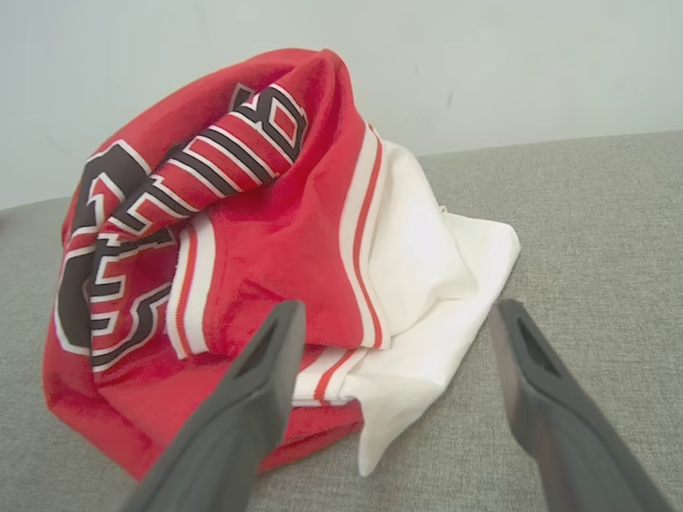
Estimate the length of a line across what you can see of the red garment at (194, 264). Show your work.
Real span ≈ 14.8 cm
Opposite edges: (47, 343), (379, 166)
Span in the image = sqrt((379 - 47)^2 + (343 - 166)^2) = 376 px
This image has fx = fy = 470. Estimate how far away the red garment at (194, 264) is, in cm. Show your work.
Distance from the camera = focal length * real span / span in the image = 470 * 14.8 / 376 = 18.5 cm
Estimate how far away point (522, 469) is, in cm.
15.2
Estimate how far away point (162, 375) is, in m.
0.178
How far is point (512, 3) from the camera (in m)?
0.436
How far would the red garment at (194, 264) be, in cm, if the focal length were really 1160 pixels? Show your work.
Distance from the camera = focal length * real span / span in the image = 1160 * 14.8 / 376 = 45.7 cm
